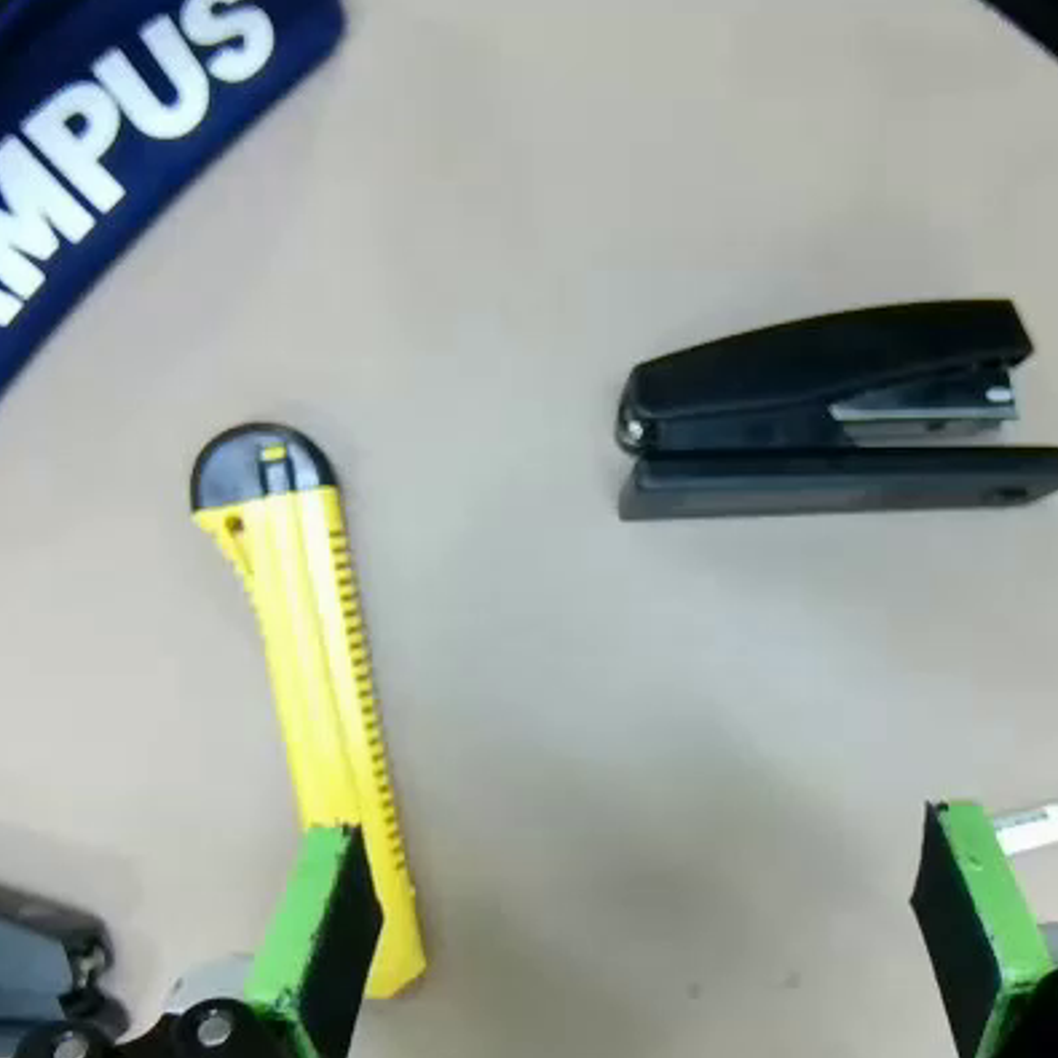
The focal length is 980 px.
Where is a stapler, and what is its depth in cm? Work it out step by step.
Location: (804, 416)
Opposite edges: (841, 315), (848, 510)
Size in the image = √((848 − 841)² + (510 − 315)²) = 195 px
True size ≈ 5.1 cm
Distance from the camera = focal length × true size / size in the image = 980 × 5.1 / 195 = 25.6 cm
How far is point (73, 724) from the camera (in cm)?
23.1
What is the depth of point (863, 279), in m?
0.27
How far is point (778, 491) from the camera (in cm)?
23.8
